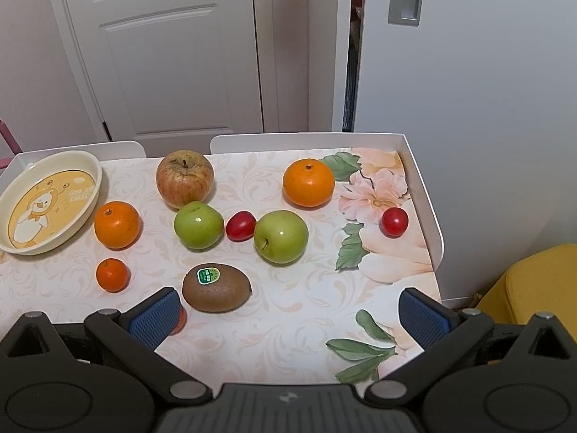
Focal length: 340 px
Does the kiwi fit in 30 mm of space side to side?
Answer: No.
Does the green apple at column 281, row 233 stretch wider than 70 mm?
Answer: No.
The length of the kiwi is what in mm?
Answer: About 66 mm.
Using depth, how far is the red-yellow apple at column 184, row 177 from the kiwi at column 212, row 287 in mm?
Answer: About 138 mm.
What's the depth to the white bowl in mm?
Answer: About 433 mm.
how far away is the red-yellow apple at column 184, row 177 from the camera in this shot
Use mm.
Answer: About 376 mm.
